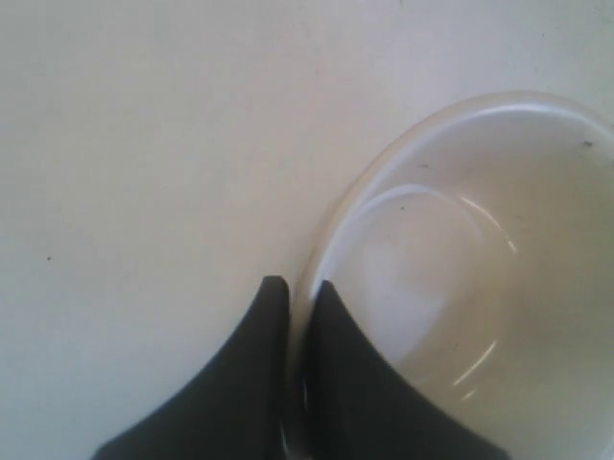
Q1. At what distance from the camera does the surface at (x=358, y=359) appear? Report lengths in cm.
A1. 8.6cm

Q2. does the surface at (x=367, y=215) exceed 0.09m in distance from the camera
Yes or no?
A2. yes

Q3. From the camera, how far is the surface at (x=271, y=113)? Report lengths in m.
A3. 0.160m

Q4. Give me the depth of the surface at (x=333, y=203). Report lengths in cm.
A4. 16.9cm

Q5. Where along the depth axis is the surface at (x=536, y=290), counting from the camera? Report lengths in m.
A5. 0.167m

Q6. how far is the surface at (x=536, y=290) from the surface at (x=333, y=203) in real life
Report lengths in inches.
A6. 3.0in

